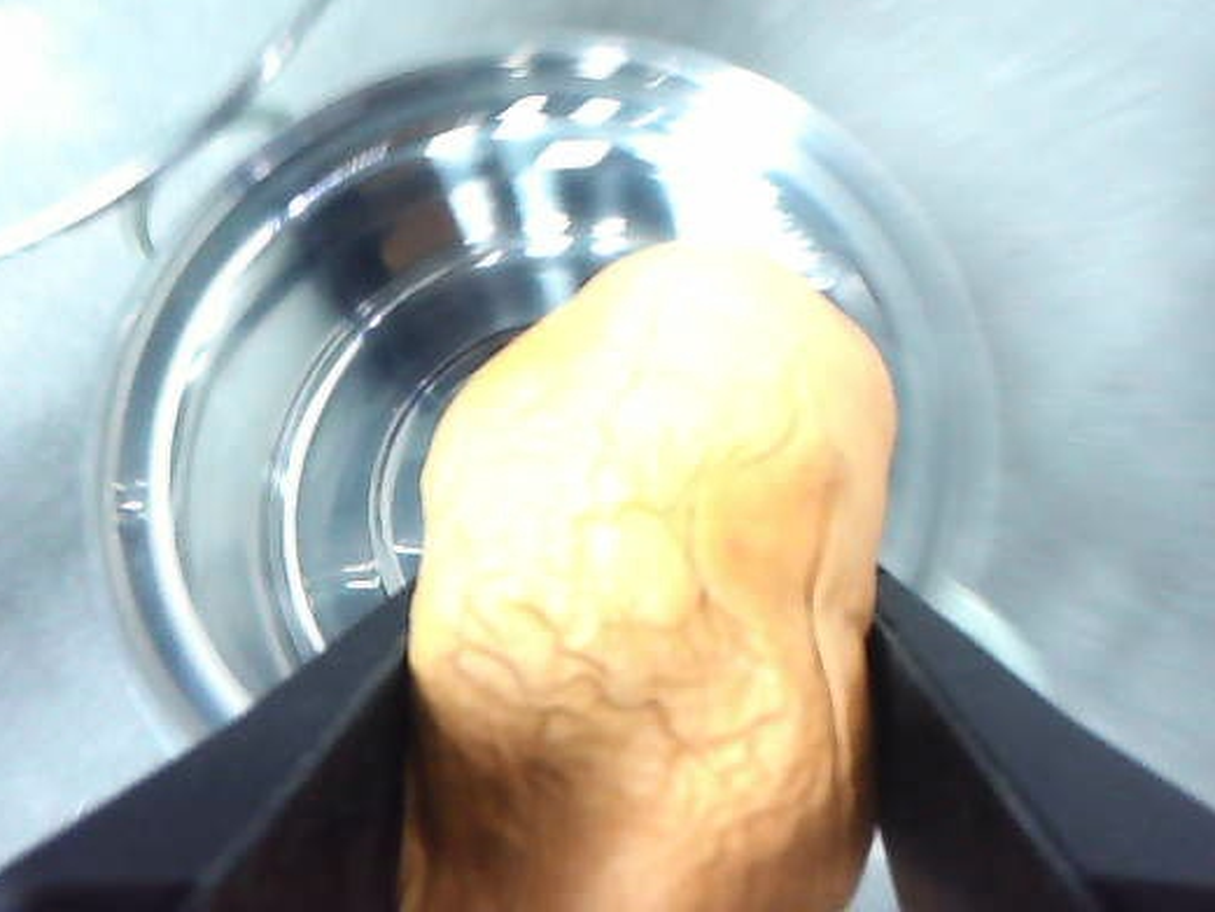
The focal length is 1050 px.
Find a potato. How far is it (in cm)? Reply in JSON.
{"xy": [656, 539], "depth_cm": 9.5}
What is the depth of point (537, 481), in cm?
9.8
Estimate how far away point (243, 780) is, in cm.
7.9
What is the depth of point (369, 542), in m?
0.37
